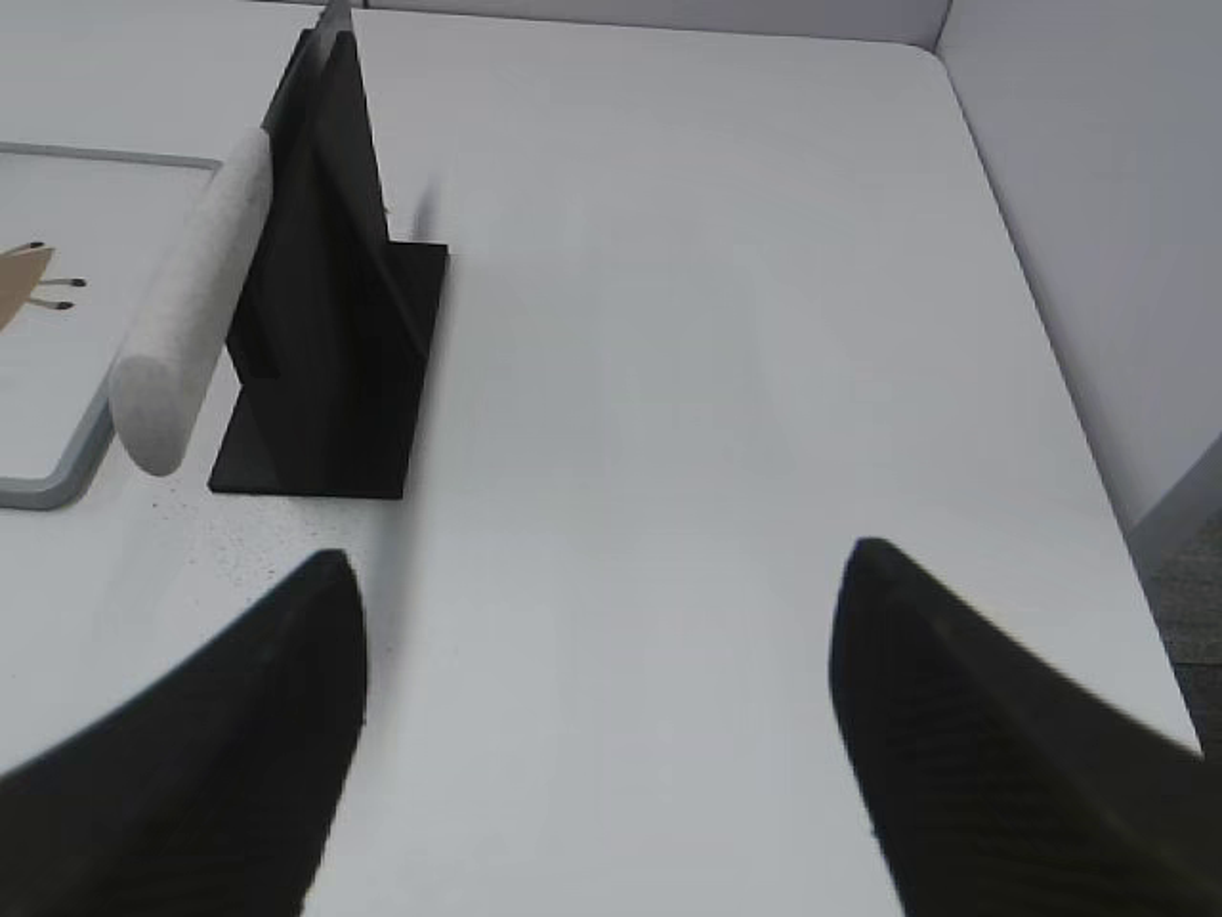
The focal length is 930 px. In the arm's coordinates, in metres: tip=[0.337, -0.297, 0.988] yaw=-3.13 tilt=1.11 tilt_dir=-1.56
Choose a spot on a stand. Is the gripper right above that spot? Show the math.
Stand: at (337, 365)
Where the gripper would land: below the picture
Error right in the picture ≈ -0.107 m
Error up in the picture ≈ 0.209 m
Picture right, in the arm's axes = (cos(yaw), sin(yaw)) = (cos(-3.13), sin(-3.13)) = (-1.000, -0.012)
Picture up, in the arm's axes = (-sin(yaw), cos(yaw)) = (0.012, -1.000)
Move = error right * picture right + error up * picture up = -0.107 * (-1.000, -0.012) + 0.209 * (0.012, -1.000) = (0.110, -0.208) m
New position = tip + move = (0.337, -0.297) + (0.110, -0.208) = (0.447, -0.505) m
Length of the move = sqrt(0.110^2 + (-0.208)^2) = 0.235 m
Lined up (within 0.02 m)? 0.235 >= 0.02, so no
